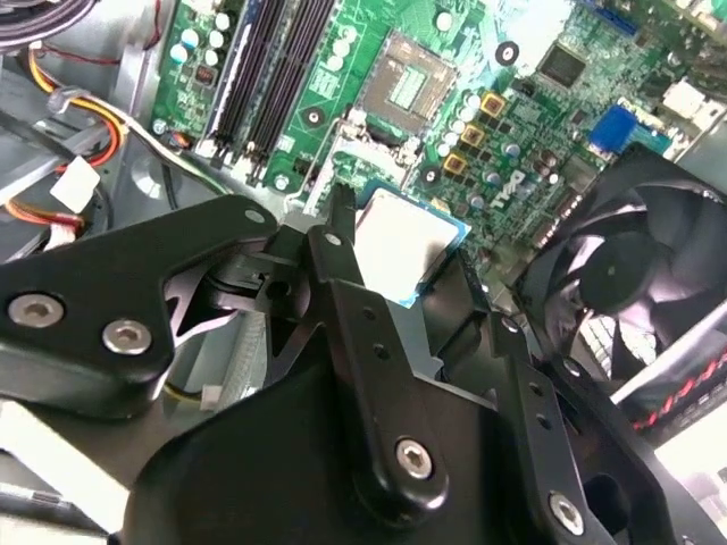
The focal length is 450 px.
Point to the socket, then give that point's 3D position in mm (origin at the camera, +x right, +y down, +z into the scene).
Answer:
[417,76], at (29, -101, 233)

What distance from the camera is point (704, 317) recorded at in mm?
143

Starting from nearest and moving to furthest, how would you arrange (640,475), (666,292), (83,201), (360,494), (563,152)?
1. (360,494)
2. (640,475)
3. (666,292)
4. (83,201)
5. (563,152)

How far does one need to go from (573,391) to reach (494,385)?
0.03 m

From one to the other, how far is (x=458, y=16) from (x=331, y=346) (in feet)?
0.67

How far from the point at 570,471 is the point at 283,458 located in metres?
0.05

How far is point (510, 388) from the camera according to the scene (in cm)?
9.1

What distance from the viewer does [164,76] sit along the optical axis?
23.4 cm

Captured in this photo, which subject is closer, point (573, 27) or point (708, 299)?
point (708, 299)

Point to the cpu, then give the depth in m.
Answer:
(411,241), 0.147 m

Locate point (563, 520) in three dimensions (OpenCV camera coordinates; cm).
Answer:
(2.9, 3.7, 6.5)

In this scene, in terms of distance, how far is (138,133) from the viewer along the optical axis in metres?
0.24

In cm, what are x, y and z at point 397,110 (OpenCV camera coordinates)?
(1.9, -8.6, 24.3)

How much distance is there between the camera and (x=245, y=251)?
0.331 feet

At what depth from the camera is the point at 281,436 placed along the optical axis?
6.4 centimetres

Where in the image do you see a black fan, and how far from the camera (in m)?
(625, 274), 0.181 m

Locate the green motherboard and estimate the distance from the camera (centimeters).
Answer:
(534, 126), 25.1 centimeters

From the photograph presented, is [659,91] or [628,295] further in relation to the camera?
[659,91]

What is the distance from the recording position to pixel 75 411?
0.06 m

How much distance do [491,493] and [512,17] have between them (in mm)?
226

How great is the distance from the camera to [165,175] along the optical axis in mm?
272
